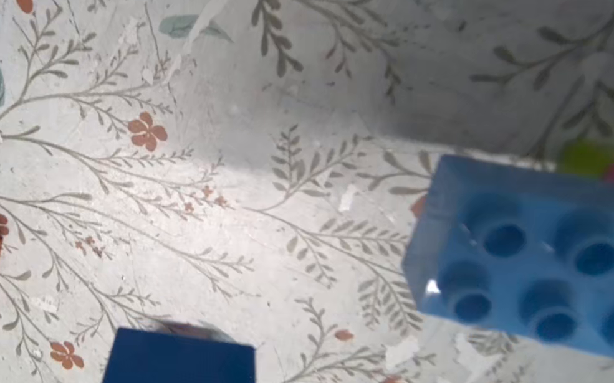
What's the depth of the surface at (x=128, y=263) in this frame?
Answer: 16.9 cm
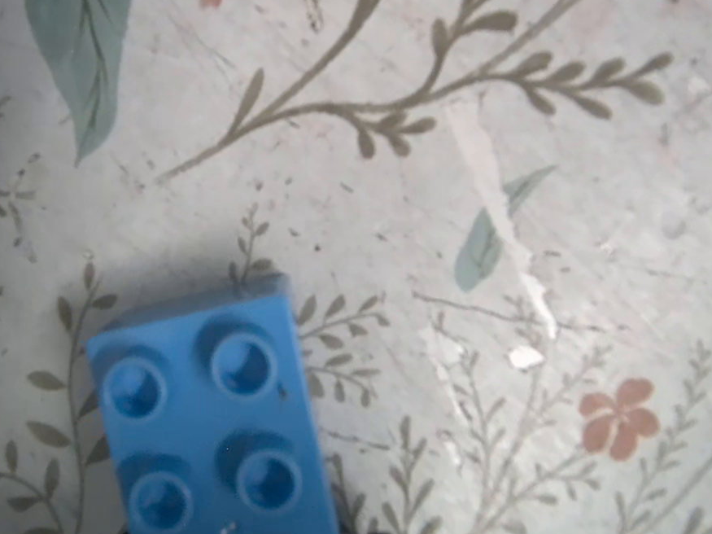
What's the depth of the surface at (x=28, y=214) in this frame?
Answer: 9.2 cm
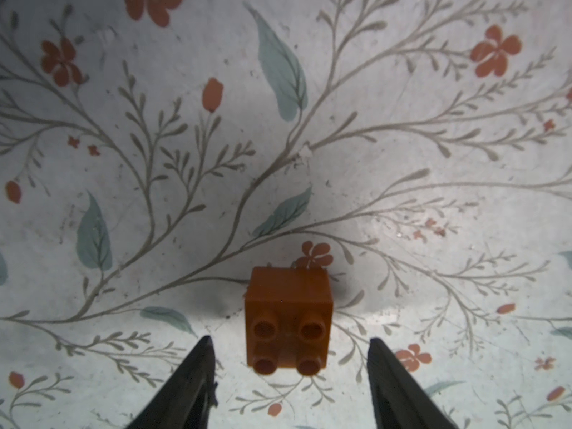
What's the depth of the surface at (x=412, y=36) in this frame?
Answer: 7.2 cm
